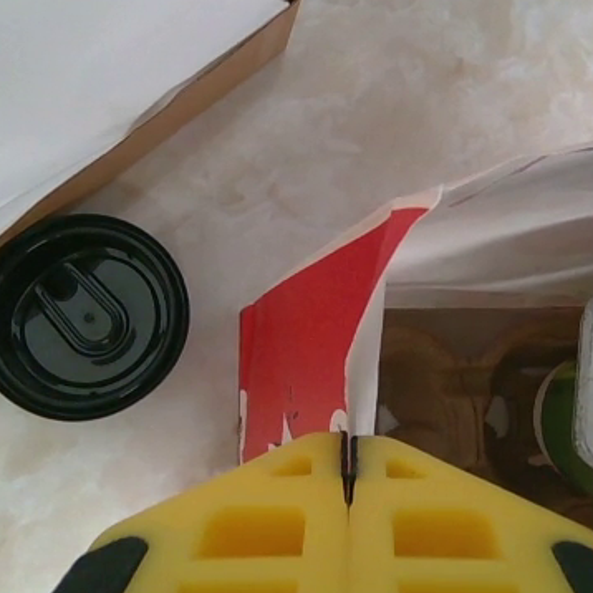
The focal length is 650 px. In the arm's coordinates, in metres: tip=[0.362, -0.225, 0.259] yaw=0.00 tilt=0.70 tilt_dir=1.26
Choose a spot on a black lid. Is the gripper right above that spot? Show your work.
Black lid: pixel (81, 308)
Spot straight below the gripper: (228, 395)
Gap right in the picture ≈ -0.068 m
Gap up in the picture ≈ 0.039 m
Picture right, in the arm's axes = (cos(yaw), sin(yaw)) = (cos(0.00), sin(0.00)) = (1.000, 0.000)
Picture up, in the arm's axes = (-sin(yaw), cos(yaw)) = (0.000, 1.000)
Move = gap right * picture right + gap up * picture up = -0.068 * (1.000, 0.000) + 0.039 * (0.000, 1.000) = (-0.068, 0.039) m
Target = tip + move = (0.362, -0.225) + (-0.068, 0.039) = (0.294, -0.186) m
Distance to move = sqrt((-0.068)^2 + 0.039^2) = 0.078 m
Lined up (within 0.02 m)? 0.078 >= 0.02, so no
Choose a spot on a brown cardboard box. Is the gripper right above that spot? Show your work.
Brown cardboard box: pixel (247, 57)
Spot straight below the gripper: (228, 395)
Gap right in the picture ≈ 0.000 m
Gap up in the picture ≈ 0.164 m
Picture right, in the arm's axes = (cos(yaw), sin(yaw)) = (cos(0.00), sin(0.00)) = (1.000, 0.000)
Picture up, in the arm's axes = (-sin(yaw), cos(yaw)) = (0.000, 1.000)
Move = gap right * picture right + gap up * picture up = 0.000 * (1.000, 0.000) + 0.164 * (0.000, 1.000) = (0.000, 0.164) m
Target = tip + move = (0.362, -0.225) + (0.000, 0.164) = (0.362, -0.061) m
Distance to move = sqrt(0.000^2 + 0.164^2) = 0.164 m
Lined up (within 0.02 m)? 0.164 >= 0.02, so no
